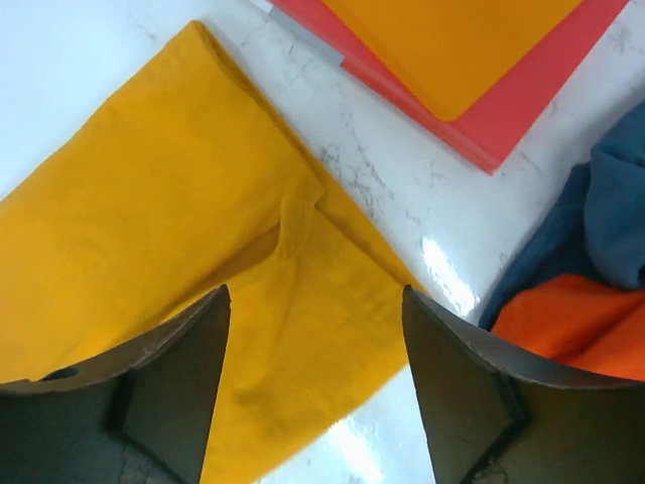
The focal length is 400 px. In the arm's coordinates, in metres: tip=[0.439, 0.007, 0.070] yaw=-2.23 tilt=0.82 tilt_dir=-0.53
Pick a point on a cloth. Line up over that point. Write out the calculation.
Cloth: at (184, 192)
Where the gripper would land: (330, 276)
Offset right in the image: about -0.078 m
Offset up in the image: about 0.045 m
Image right, in the arm's axes = (cos(yaw), sin(yaw)) = (cos(-2.23), sin(-2.23)) = (-0.612, -0.790)
Image up, in the arm's axes = (-sin(yaw), cos(yaw)) = (0.790, -0.612)
Move = offset right * image right + offset up * image up = -0.078 * (-0.612, -0.790) + 0.045 * (0.790, -0.612) = (0.083, 0.034) m
New position = tip + move = (0.439, 0.007) + (0.083, 0.034) = (0.522, 0.041) m
Distance to move = sqrt(0.083^2 + 0.034^2) = 0.090 m
Lined up already (within 0.02 m)? 0.090 >= 0.02, so no
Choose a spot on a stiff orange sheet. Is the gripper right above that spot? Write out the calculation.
Stiff orange sheet: at (448, 49)
Where the gripper would land: (330, 276)
Offset right in the image: about 0.055 m
Offset up in the image: about 0.105 m
Image right, in the arm's axes = (cos(yaw), sin(yaw)) = (cos(-2.23), sin(-2.23)) = (-0.612, -0.790)
Image up, in the arm's axes = (-sin(yaw), cos(yaw)) = (0.790, -0.612)
Move = offset right * image right + offset up * image up = 0.055 * (-0.612, -0.790) + 0.105 * (0.790, -0.612) = (0.049, -0.108) m
New position = tip + move = (0.439, 0.007) + (0.049, -0.108) = (0.488, -0.101) m
Distance to move = sqrt(0.049^2 + (-0.108)^2) = 0.119 m
Lined up (within 0.02 m)? 0.119 >= 0.02, so no
